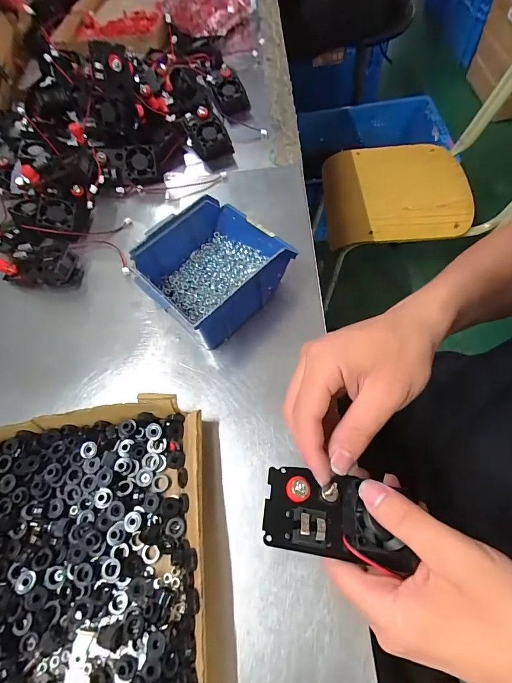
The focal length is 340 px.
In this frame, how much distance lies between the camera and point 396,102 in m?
1.20

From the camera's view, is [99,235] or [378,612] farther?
[99,235]

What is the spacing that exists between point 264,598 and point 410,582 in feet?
0.41

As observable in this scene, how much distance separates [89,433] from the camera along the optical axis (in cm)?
31.8

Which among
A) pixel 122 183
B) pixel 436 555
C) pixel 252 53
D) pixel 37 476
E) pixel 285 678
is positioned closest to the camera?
pixel 436 555

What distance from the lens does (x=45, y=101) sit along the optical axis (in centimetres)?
49.1

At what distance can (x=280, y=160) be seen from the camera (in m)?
0.50

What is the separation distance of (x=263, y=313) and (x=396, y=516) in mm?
239

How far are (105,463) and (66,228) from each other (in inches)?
11.95

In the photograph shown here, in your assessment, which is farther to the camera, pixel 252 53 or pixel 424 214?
pixel 424 214

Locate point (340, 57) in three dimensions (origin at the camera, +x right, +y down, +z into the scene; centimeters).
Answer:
(32.4, -108.8, 131.8)

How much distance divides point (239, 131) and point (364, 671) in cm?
63.6

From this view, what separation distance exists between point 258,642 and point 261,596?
0.03 m

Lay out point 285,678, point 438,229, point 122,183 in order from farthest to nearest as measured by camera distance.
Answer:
1. point 438,229
2. point 122,183
3. point 285,678

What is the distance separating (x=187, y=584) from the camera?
256mm

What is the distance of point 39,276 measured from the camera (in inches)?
16.19

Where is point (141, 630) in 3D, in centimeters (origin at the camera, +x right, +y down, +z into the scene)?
(-8.3, 20.9, 24.8)

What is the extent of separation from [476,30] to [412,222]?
1.20m

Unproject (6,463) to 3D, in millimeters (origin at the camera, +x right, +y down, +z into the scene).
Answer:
(-224, 109, 309)

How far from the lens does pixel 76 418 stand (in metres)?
0.31

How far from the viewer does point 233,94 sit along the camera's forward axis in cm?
55.0

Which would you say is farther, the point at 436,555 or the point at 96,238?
the point at 96,238

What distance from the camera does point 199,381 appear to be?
1.155 ft
